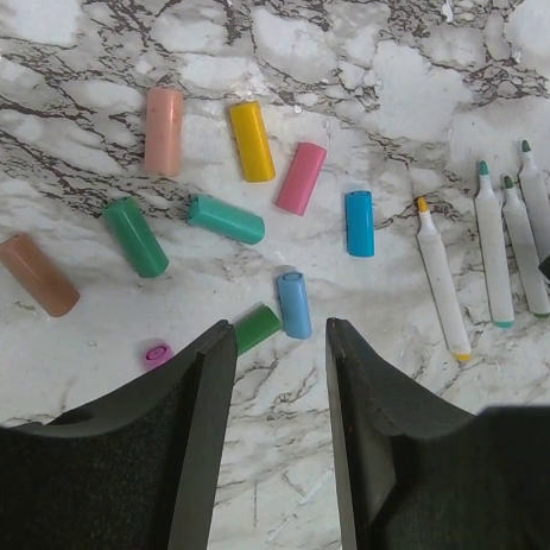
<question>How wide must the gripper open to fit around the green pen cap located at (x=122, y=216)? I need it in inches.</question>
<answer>0.5 inches</answer>
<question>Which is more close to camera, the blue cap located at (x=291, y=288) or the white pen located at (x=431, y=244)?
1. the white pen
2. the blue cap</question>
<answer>2</answer>
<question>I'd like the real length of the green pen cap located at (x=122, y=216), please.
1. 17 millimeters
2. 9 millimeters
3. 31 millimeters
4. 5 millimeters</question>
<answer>3</answer>
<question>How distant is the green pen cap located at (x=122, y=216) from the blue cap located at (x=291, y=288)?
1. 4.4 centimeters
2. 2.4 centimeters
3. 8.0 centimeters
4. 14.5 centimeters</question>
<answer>3</answer>
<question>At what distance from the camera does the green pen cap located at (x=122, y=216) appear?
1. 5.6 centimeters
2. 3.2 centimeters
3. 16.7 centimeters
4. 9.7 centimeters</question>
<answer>3</answer>
